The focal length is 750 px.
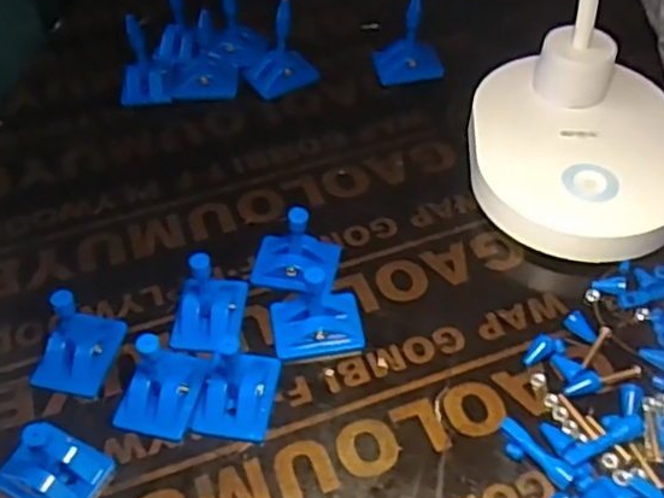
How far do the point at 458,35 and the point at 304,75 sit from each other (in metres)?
0.119

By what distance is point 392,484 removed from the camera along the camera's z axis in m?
0.329

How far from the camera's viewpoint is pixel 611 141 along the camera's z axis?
434 millimetres

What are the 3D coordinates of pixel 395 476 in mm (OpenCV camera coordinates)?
(28, 100, 331)

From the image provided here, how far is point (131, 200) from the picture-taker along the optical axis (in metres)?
0.454

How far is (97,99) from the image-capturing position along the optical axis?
0.513 m

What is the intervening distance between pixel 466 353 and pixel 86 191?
0.248 m

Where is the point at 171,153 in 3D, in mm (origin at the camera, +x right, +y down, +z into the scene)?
(-103, -61, 478)

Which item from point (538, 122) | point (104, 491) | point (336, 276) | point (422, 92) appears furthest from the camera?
point (422, 92)

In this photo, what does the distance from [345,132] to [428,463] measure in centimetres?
23.0

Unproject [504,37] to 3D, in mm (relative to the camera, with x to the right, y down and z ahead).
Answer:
(123, -150, 538)

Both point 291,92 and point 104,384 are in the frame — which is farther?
point 291,92

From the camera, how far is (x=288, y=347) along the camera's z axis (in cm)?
37.0

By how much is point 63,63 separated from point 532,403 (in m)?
0.413

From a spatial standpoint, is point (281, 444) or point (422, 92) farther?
point (422, 92)

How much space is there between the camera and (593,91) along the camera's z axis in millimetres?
451

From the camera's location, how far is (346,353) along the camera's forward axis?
0.372m

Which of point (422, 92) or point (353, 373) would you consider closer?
point (353, 373)

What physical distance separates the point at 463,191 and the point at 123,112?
0.233 metres

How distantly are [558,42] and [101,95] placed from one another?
0.301 m

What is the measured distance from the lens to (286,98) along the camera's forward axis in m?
0.514

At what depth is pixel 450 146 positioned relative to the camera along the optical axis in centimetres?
47.2

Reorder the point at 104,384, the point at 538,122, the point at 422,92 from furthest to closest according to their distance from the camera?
the point at 422,92 → the point at 538,122 → the point at 104,384
